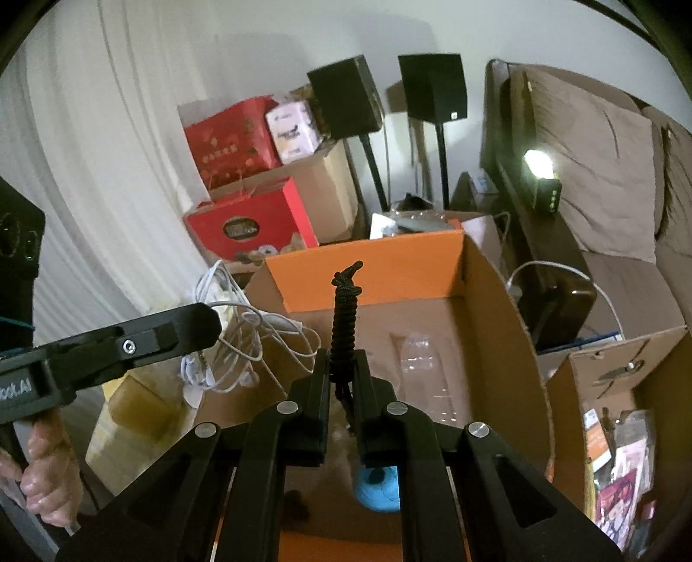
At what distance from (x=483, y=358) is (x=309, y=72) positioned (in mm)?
721

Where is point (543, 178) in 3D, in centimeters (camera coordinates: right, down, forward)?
(38.7, -20.4, 36.2)

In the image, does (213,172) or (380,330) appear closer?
(380,330)

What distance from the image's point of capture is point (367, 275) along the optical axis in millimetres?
310

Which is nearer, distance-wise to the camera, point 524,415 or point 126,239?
point 524,415

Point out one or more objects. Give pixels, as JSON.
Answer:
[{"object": "black cord", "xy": [344, 320]}, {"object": "orange box", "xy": [367, 264]}]

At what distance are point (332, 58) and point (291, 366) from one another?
0.970m

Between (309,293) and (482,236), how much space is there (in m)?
0.519

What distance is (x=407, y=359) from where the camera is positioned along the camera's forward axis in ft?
0.896

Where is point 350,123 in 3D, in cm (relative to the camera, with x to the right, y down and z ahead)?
(3.1, -43.3, 61.5)

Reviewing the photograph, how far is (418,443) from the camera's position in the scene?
0.204 ft

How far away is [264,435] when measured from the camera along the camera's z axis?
2.62 inches

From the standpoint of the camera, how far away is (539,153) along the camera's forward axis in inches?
15.53

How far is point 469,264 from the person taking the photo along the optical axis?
27.0 centimetres

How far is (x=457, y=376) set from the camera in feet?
0.794

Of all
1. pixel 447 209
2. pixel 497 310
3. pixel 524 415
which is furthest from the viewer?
pixel 447 209

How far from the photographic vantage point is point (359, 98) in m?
0.552

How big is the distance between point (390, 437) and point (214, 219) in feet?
2.366
